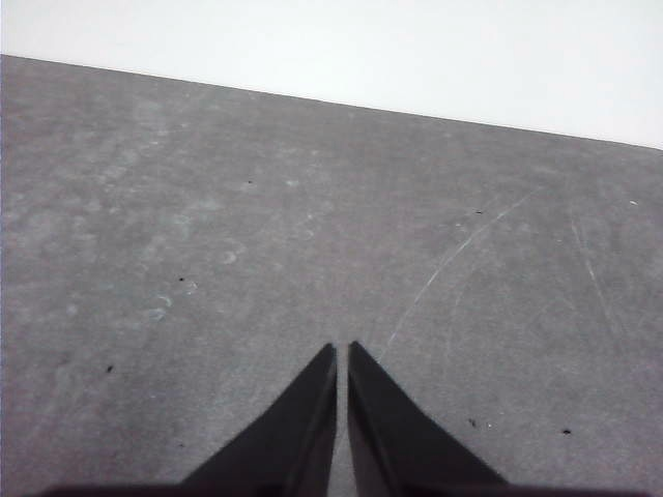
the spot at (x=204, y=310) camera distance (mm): 294
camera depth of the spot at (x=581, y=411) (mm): 269
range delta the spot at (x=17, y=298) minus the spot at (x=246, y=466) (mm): 210
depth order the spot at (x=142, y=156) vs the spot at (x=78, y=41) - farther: spot at (x=78, y=41)
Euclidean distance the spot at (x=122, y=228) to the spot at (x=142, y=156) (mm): 129
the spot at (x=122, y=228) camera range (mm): 355
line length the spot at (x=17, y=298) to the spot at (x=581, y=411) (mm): 338
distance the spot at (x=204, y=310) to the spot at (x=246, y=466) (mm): 235
